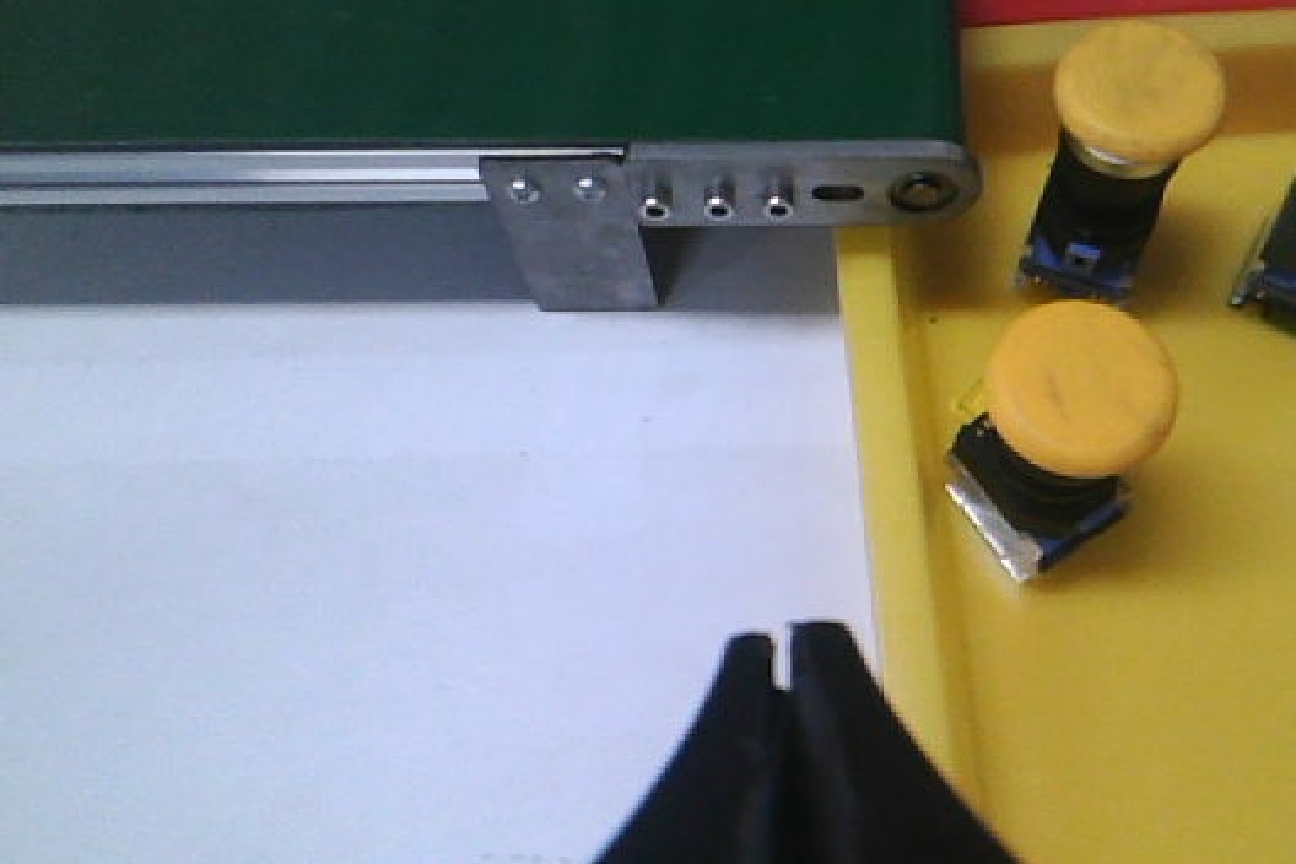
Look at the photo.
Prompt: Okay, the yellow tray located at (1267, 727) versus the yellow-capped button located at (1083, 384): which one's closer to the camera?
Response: yellow-capped button

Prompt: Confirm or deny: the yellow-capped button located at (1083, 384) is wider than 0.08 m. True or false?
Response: false

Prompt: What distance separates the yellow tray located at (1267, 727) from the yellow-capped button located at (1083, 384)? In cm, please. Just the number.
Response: 10.5

